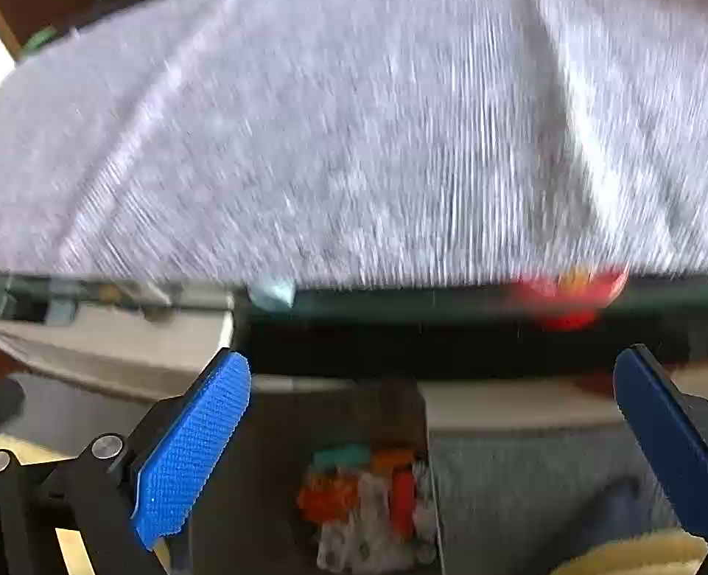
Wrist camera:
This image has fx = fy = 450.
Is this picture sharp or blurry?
Blurry, with motion blur
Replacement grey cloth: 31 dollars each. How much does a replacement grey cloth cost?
A replacement grey cloth costs 31 dollars.
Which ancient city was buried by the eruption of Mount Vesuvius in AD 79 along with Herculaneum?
Pompeii
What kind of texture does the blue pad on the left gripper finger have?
A fine, bumpy grid
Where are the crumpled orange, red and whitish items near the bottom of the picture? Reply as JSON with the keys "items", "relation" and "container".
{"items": "crumpled orange, red and whitish items", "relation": "in", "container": "dark open bin"}
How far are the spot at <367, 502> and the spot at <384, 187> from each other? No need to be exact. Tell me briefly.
Looks like 395 mm.
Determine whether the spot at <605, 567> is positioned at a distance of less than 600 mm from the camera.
Yes
